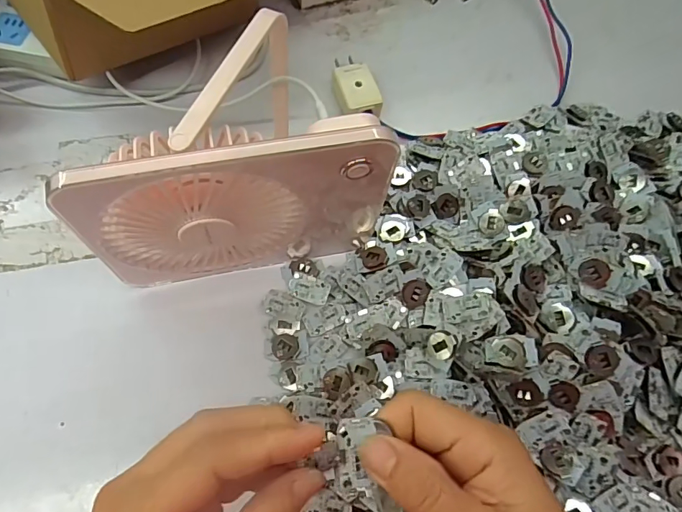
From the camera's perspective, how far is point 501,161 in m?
0.369

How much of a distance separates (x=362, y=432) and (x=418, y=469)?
2.8 cm

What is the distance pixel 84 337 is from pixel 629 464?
362mm

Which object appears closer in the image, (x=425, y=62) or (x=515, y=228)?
(x=515, y=228)

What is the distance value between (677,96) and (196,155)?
449 millimetres

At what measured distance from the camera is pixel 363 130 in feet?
0.747

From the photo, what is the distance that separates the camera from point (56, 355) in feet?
0.967

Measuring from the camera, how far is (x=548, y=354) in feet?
0.970

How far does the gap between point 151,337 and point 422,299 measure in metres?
0.190

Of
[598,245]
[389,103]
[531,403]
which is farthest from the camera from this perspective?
[389,103]

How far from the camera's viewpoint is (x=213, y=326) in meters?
0.313

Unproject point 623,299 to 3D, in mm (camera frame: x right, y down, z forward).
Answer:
(186, 29, 315)

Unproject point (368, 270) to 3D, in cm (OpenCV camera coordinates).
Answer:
(1.9, 1.1, 32.7)

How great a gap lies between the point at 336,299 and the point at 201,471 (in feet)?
0.558

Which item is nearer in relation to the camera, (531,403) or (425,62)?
(531,403)

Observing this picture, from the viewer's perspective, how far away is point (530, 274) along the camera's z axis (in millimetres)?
322

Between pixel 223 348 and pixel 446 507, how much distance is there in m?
0.181

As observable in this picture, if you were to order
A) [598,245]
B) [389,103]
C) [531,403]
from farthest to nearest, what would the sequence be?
1. [389,103]
2. [598,245]
3. [531,403]

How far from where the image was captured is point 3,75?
1.212ft

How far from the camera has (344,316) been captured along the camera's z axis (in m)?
0.317

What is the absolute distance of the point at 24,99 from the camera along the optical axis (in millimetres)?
366

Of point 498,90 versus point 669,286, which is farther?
point 498,90

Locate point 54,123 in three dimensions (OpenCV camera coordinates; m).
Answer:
(-0.238, -0.110, 0.360)
